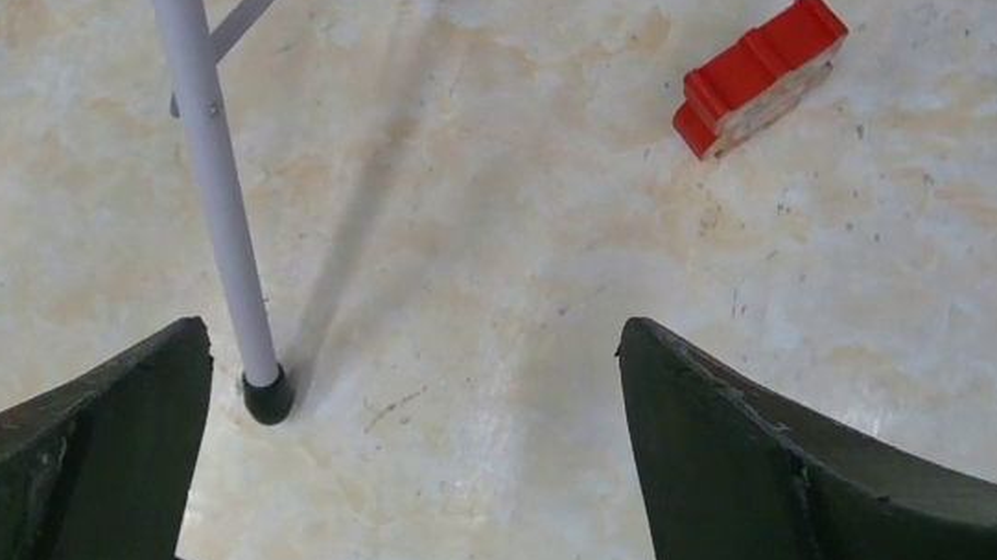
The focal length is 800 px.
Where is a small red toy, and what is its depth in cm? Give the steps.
Pixel: (747, 87)
Endpoints: (679, 133), (839, 21)
Size in pixels = sqrt((839 - 679)^2 + (133 - 21)^2) = 195 px
Real size ≈ 6.5 cm
Distance from the camera = focal length * real size / size in pixels = 800 * 6.5 / 195 = 26.7 cm
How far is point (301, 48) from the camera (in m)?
0.370
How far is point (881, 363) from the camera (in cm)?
28.6
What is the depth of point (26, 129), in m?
0.404
